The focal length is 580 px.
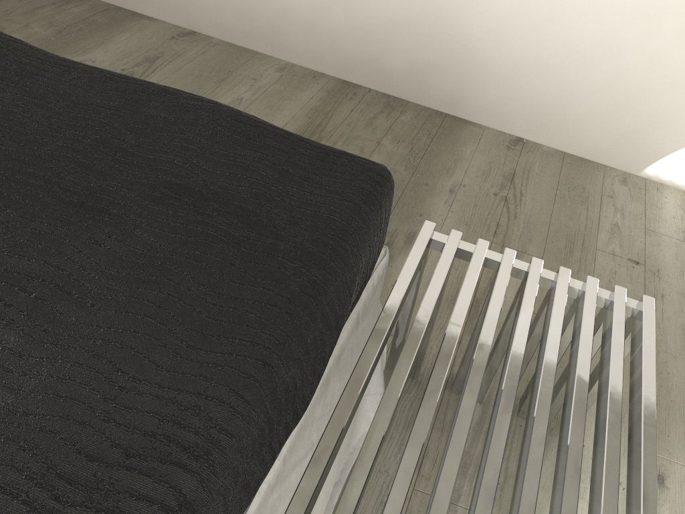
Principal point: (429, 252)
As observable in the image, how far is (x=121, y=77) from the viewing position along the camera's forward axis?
1229 millimetres

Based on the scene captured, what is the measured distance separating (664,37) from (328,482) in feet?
7.21

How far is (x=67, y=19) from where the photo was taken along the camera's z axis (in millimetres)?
2902

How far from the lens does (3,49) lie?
47.5 inches

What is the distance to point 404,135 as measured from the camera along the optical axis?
2736 millimetres

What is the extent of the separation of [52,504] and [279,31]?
8.89ft

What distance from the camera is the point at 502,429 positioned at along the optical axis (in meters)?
1.06

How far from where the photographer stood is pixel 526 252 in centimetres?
230

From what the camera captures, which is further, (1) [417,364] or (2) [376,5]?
(2) [376,5]

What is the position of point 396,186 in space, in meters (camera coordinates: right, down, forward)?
(-0.14, -0.28, 2.45)

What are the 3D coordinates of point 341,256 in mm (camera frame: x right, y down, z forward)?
(-152, 7, 1003)

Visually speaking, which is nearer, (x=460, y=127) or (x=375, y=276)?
(x=375, y=276)

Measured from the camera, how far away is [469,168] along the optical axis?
265 centimetres

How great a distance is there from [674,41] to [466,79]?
36.5 inches

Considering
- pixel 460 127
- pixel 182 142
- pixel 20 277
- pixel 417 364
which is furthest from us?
pixel 460 127

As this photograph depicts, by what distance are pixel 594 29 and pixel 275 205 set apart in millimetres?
1972

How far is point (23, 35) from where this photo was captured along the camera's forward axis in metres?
2.72

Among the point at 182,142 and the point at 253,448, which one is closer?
the point at 253,448

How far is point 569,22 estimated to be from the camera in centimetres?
252

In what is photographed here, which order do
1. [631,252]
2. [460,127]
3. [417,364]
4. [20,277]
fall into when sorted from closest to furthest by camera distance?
1. [20,277]
2. [417,364]
3. [631,252]
4. [460,127]

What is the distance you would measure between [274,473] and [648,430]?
697mm

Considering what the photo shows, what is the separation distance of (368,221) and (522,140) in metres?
1.97

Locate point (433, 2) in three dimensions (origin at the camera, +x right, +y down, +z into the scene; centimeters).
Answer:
(2, -113, 263)
